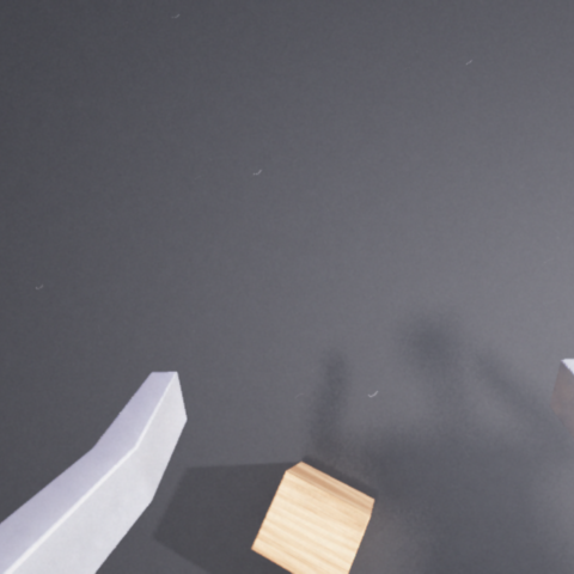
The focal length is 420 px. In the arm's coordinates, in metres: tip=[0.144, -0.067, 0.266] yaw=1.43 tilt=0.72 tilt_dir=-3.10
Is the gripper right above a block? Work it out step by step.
Block: pixel (313, 523)
Spot straight below the gripper: (387, 400)
Error right in the picture ≈ -0.042 m
Error up in the picture ≈ -0.061 m
Picture right, in the arm's axes = (cos(yaw), sin(yaw)) = (cos(1.43), sin(1.43)) = (0.140, 0.990)
Picture up, in the arm's axes = (-sin(yaw), cos(yaw)) = (-0.990, 0.140)
Move = error right · picture right + error up · picture up = -0.042 · (0.140, 0.990) + (-0.061) · (-0.990, 0.140) = (0.055, -0.050) m
Goal = tip + move = (0.144, -0.067) + (0.055, -0.050) = (0.199, -0.117) m
Length of the move = √(0.055² + (-0.050)²) = 0.074 m
Lined up (within 0.02 m)? 0.074 ≥ 0.02, so no
